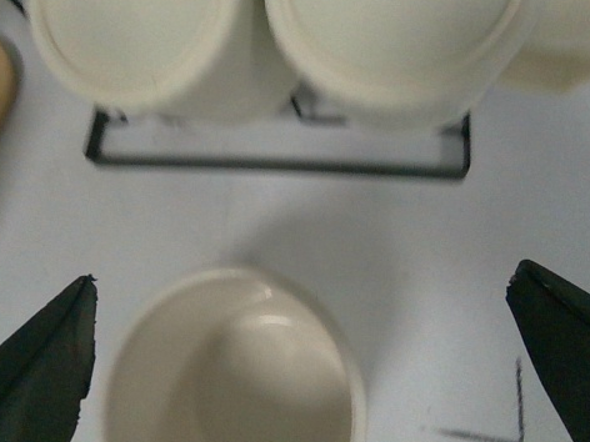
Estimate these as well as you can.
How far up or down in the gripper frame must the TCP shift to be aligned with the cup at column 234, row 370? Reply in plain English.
For the arm to point straight at the cup at column 234, row 370, its up/down shift in gripper coordinates is 0.140 meters down.
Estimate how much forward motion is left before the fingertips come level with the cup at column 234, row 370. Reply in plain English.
Ignoring sideways offset, the cup at column 234, row 370 is ahead of the fingertips along the tool axis by 0.086 meters.
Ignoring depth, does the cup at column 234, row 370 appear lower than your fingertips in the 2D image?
Yes.
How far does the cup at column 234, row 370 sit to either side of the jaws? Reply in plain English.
The left/right displacement of the cup at column 234, row 370 relative to the tool tip is 0.012 meters left.
